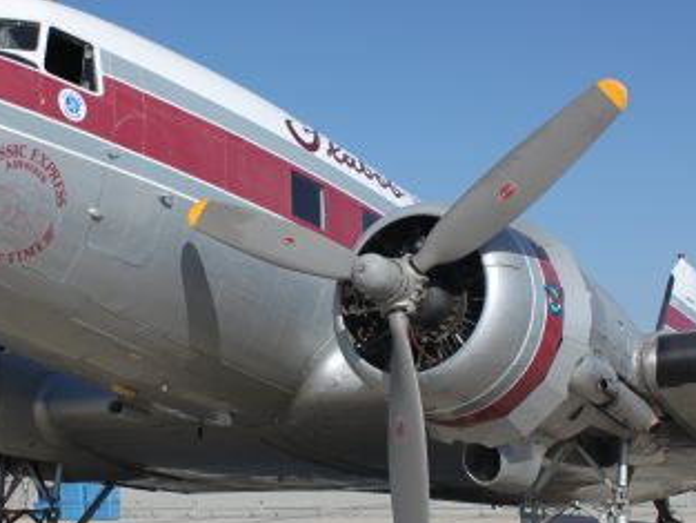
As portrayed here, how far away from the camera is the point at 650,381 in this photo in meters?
8.74

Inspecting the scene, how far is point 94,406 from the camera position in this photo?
34.6 ft

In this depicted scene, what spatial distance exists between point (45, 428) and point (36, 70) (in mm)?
4376

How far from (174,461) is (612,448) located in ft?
14.9

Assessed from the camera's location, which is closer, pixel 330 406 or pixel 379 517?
pixel 330 406

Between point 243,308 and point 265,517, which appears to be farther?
point 265,517

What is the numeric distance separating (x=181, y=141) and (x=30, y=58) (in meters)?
1.18

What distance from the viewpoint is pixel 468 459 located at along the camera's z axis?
852 cm

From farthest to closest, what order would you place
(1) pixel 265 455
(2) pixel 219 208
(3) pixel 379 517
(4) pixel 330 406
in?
(3) pixel 379 517 → (1) pixel 265 455 → (4) pixel 330 406 → (2) pixel 219 208

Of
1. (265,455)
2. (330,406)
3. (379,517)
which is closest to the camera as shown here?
(330,406)

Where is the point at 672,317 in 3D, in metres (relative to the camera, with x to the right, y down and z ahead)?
(3.90, 0.67, 14.99)

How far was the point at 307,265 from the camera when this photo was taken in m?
7.63

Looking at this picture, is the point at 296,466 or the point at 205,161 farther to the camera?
the point at 296,466

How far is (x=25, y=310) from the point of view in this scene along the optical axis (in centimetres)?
782

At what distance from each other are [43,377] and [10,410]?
1.46 ft

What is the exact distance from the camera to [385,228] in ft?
26.4

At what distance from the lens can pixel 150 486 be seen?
525 inches

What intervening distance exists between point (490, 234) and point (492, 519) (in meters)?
21.3

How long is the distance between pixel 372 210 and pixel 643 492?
4315mm

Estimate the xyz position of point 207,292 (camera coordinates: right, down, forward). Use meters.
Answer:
(-0.97, 0.22, 8.42)

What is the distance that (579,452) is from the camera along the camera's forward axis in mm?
9037

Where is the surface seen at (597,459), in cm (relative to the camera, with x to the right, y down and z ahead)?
(183, 146, 911)

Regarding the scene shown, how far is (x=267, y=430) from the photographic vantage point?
9656mm
